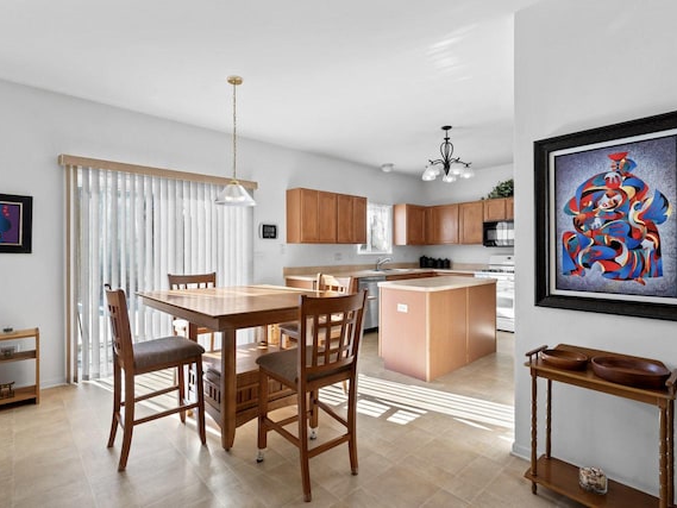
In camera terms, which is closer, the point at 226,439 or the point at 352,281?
the point at 226,439

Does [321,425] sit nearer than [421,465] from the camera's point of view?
No

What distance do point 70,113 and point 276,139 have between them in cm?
216

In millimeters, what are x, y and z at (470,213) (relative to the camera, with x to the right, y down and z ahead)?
(2225, -683, 6348)

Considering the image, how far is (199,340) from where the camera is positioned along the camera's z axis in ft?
14.2

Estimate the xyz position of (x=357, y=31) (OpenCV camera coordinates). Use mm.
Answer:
(124, -1445, 2447)

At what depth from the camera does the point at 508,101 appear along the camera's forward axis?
3565 millimetres

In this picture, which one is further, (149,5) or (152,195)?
(152,195)

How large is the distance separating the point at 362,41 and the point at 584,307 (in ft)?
7.01

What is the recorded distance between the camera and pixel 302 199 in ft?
16.6

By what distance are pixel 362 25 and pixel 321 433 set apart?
8.70 ft

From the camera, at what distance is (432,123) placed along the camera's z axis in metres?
4.20

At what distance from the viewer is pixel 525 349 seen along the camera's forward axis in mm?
2200

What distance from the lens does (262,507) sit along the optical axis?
70.1 inches

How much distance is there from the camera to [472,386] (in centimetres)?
334

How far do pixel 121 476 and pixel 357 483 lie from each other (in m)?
1.26

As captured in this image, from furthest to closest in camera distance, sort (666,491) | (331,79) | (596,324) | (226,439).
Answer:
(331,79) → (226,439) → (596,324) → (666,491)

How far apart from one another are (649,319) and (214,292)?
2839mm

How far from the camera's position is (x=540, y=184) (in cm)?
211

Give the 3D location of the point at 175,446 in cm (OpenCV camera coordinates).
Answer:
(-101, 119, 234)

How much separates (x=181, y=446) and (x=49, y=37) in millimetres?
2801

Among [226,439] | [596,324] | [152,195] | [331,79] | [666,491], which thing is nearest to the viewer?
[666,491]

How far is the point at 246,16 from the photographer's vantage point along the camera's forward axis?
2280 mm
